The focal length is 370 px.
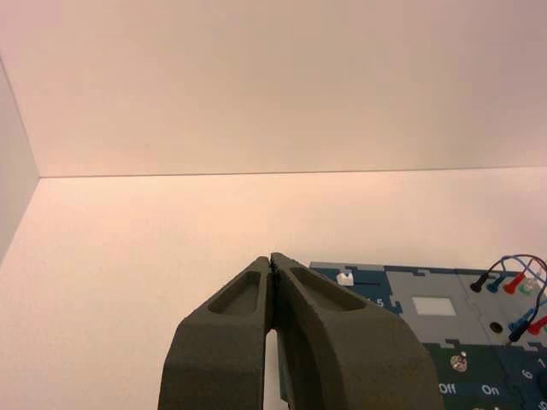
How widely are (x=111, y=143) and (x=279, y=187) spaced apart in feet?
1.055

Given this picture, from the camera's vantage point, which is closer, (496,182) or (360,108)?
(360,108)

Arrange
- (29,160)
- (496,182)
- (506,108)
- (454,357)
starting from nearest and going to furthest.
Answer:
(454,357)
(29,160)
(506,108)
(496,182)

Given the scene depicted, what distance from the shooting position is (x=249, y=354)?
0.072 meters

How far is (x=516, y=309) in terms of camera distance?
482mm

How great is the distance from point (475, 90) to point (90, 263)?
0.746m

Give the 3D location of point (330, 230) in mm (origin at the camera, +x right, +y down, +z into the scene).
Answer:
(98, 45, 662)

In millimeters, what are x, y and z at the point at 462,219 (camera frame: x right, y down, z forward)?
(357, 27, 730)

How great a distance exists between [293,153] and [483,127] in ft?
1.297

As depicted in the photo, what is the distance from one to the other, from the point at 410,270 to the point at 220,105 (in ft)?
1.325

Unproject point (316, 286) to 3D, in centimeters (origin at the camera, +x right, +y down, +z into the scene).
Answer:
(1.2, 2.3, 10.5)

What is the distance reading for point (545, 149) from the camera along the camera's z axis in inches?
34.12

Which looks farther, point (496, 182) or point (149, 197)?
point (496, 182)

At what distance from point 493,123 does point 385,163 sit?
0.225m

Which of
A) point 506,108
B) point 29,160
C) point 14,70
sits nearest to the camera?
point 14,70

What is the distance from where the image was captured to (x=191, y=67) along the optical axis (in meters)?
0.590

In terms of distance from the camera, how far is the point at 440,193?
77.9 cm

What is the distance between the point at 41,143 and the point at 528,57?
884 millimetres

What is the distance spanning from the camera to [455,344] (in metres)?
0.435

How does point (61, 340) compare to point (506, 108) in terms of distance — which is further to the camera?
point (506, 108)

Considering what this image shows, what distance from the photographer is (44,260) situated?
1.747 feet

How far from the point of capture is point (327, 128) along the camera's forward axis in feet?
2.353

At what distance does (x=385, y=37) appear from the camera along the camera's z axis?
62.1cm
